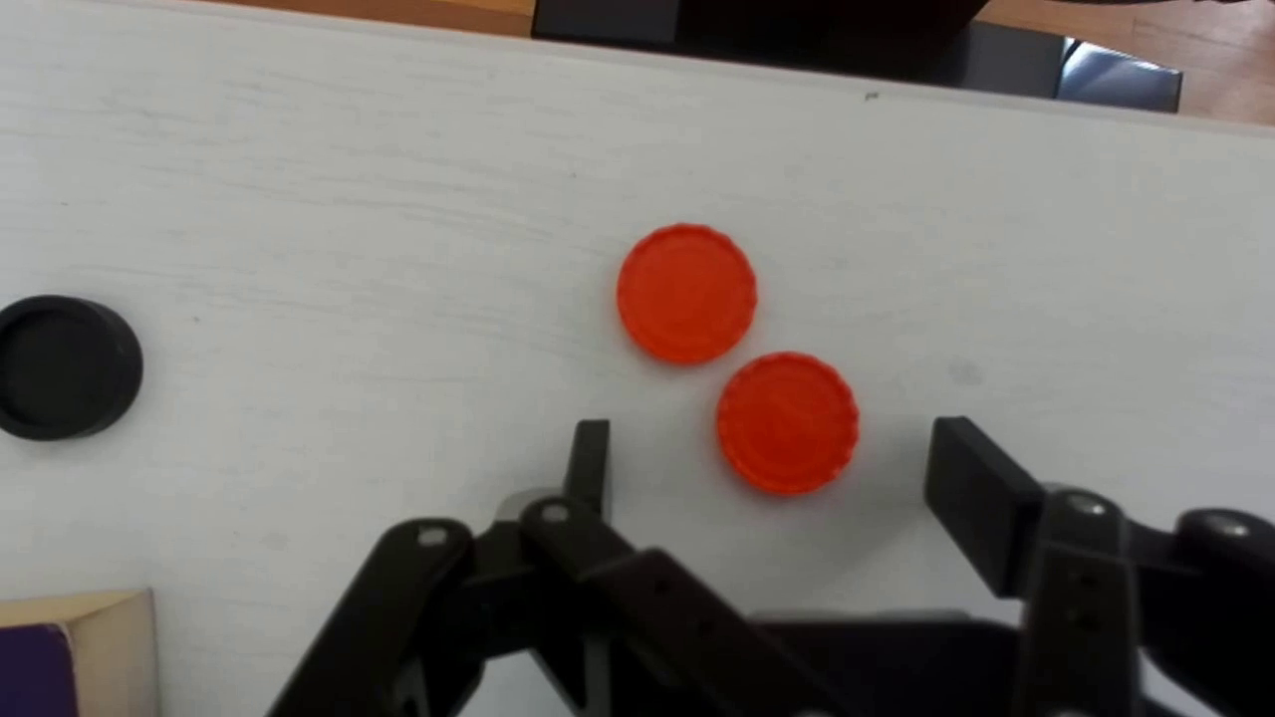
Should I advise someone starting from the solid red-orange disc at pixel (785, 406) to search to the right in the image for the black disc at pixel (68, 342)?

no

In image pixel coordinates, with x growing rightward, does the black disc at pixel (68, 342) have a smaller x value than the solid red-orange disc at pixel (785, 406)?

yes

